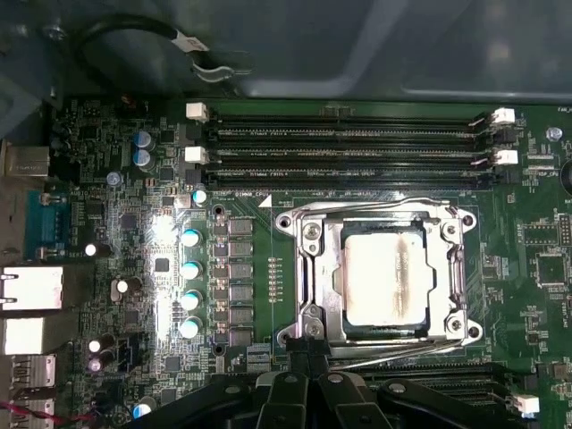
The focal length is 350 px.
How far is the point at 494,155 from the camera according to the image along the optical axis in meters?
0.17

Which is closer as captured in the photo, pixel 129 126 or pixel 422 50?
pixel 422 50

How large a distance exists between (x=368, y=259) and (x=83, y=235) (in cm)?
13.8

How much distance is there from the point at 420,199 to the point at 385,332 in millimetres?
69

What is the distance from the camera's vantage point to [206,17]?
126 mm

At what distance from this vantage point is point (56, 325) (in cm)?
14.6

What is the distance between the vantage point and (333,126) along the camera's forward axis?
0.588ft

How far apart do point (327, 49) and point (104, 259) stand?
5.51 inches

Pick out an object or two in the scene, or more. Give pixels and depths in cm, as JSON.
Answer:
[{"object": "cpu", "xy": [386, 280], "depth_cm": 16.9}, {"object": "motherboard", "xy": [135, 179], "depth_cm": 17.3}]

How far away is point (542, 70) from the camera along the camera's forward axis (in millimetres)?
160

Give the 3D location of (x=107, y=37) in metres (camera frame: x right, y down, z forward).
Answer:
(-0.066, -0.067, 0.129)

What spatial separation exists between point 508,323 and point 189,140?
18.8cm

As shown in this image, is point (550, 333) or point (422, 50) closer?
point (422, 50)

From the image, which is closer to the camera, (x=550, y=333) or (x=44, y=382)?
(x=44, y=382)

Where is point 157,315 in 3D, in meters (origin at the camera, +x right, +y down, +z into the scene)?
(-0.061, 0.046, 0.168)

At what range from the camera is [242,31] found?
0.440 ft

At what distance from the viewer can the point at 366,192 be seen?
0.18 metres

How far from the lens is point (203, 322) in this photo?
17.0 cm
